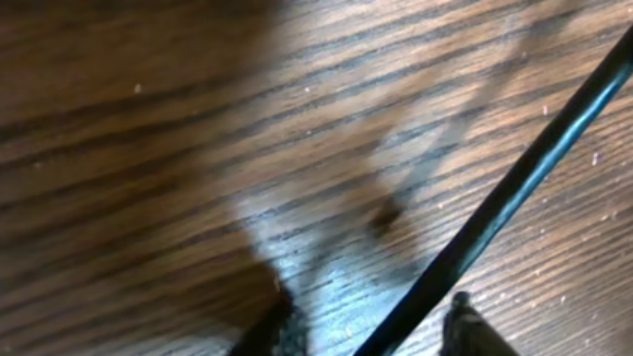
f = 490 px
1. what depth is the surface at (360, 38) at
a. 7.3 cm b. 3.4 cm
a
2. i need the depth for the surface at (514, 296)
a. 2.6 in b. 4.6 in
b
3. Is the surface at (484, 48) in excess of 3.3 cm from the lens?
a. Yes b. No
a
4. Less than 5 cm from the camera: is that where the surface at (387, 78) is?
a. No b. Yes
a
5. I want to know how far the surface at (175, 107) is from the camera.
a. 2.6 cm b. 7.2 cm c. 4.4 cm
b
